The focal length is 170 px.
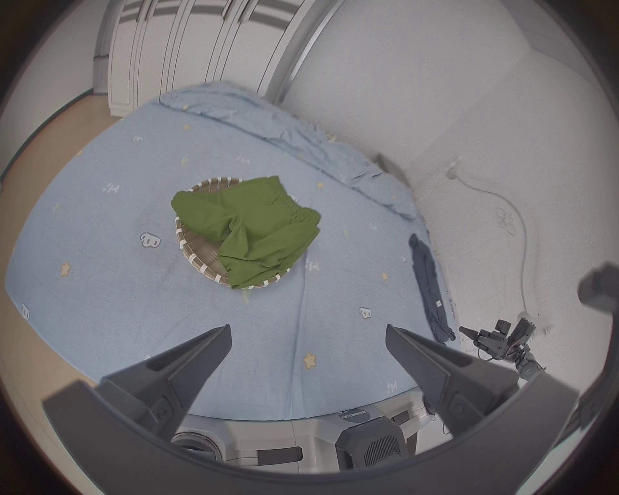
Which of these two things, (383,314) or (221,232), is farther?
(383,314)

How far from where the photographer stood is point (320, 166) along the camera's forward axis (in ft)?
2.45

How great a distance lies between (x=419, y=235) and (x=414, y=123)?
1.24 m

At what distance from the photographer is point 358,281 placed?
53.1 cm

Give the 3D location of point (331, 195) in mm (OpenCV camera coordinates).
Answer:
(96, -222, 692)

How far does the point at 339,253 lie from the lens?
54.9 centimetres

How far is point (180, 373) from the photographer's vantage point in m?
0.04

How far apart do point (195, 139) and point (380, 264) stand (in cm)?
85.9

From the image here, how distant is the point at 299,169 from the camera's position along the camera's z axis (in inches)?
26.38

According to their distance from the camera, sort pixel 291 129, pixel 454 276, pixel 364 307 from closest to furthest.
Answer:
pixel 364 307
pixel 291 129
pixel 454 276

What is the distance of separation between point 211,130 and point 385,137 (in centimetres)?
165.7

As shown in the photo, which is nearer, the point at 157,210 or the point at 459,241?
the point at 157,210

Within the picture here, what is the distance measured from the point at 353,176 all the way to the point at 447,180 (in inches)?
39.93

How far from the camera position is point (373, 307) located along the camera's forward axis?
0.51 meters

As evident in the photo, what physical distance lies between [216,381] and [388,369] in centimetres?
48.1

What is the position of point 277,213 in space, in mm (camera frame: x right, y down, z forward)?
(-72, -77, 367)

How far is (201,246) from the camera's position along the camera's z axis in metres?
0.31

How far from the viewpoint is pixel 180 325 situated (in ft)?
0.82

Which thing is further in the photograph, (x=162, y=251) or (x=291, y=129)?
(x=291, y=129)

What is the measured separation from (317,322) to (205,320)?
0.844 feet

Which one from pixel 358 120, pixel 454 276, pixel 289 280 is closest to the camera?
pixel 289 280

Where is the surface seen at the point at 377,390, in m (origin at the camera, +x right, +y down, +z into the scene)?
(0.197, 0.412, 0.368)

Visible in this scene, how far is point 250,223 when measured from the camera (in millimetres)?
338
